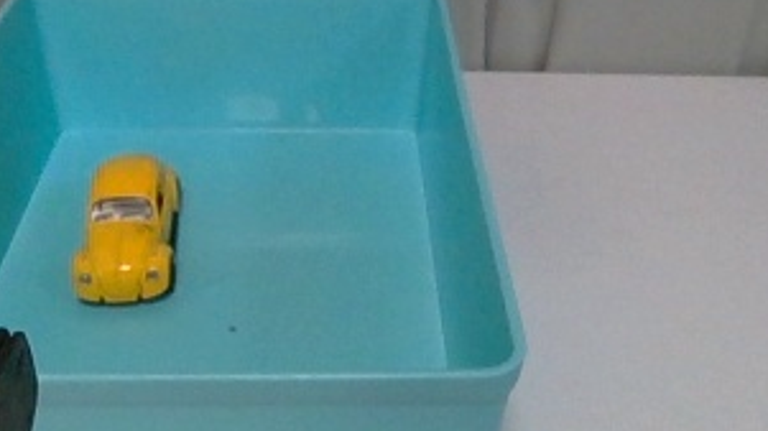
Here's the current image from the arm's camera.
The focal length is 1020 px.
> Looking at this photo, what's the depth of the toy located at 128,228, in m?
0.476 meters, roughly.
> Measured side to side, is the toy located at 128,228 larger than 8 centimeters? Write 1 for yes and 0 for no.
0
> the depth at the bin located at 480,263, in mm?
Somewhere near 363 millimeters.
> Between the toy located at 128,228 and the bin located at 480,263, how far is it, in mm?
approx 186 millimeters
